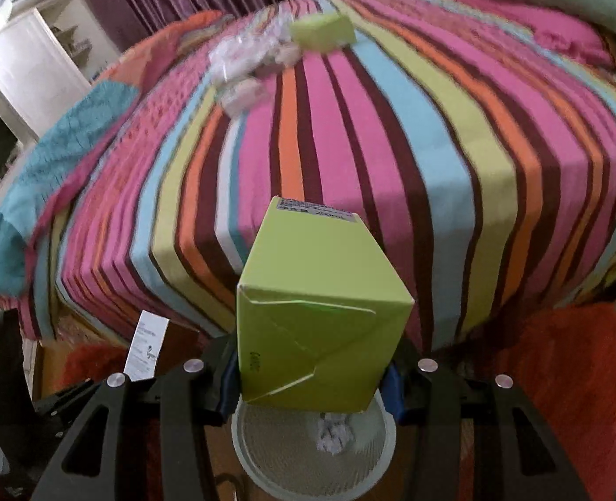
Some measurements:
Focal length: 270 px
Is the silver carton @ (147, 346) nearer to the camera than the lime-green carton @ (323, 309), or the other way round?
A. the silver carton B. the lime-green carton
B. the lime-green carton

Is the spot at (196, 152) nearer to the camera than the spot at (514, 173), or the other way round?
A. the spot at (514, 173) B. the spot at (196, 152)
A. the spot at (514, 173)

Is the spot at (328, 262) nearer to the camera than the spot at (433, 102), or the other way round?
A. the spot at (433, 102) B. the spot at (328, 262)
B. the spot at (328, 262)

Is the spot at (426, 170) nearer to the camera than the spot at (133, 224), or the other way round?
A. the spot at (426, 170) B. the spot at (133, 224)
A. the spot at (426, 170)

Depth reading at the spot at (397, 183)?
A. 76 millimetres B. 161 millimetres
B. 161 millimetres

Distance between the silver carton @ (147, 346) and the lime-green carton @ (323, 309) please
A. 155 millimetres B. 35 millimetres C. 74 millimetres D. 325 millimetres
A. 155 millimetres

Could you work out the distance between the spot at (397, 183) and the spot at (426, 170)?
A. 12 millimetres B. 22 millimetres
B. 22 millimetres

